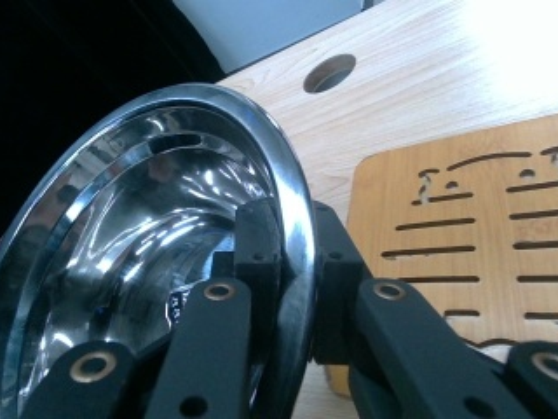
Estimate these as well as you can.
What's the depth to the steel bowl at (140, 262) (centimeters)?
17.7 cm from the camera.
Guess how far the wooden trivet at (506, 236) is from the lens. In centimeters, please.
It's 16.8 cm away.
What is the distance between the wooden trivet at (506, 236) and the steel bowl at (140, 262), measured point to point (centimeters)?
Best guess: 16.3 cm.
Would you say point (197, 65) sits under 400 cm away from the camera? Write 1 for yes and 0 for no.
1
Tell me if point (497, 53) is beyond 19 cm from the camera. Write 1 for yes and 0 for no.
1
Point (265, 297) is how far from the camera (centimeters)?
Its depth is about 7.7 cm.
